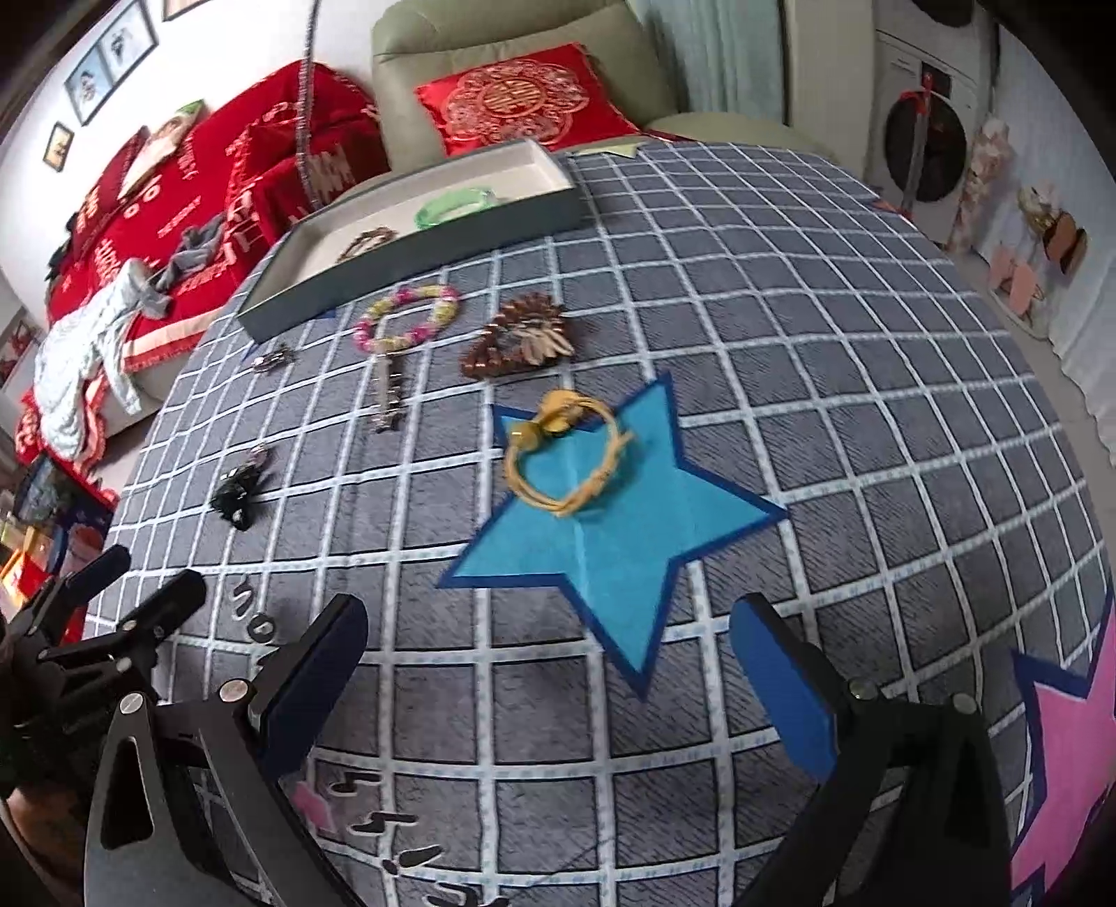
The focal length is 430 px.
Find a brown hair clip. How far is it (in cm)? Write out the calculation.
Location: (524, 338)
Edges: (465, 353), (564, 320)
Span in pixels = √((564 - 465)² + (353 - 320)²) = 104 px
Physical span ≈ 5.3 cm
Distance = focal length · physical span / span in pixels = 430 · 5.3 / 104 = 21.9 cm
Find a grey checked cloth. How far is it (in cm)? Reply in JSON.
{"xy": [846, 379], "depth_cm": 17.4}
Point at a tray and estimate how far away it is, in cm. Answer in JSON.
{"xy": [304, 281], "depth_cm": 26.3}
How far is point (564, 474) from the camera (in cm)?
17.5
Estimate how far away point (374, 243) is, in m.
0.333
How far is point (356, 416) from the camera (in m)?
0.218
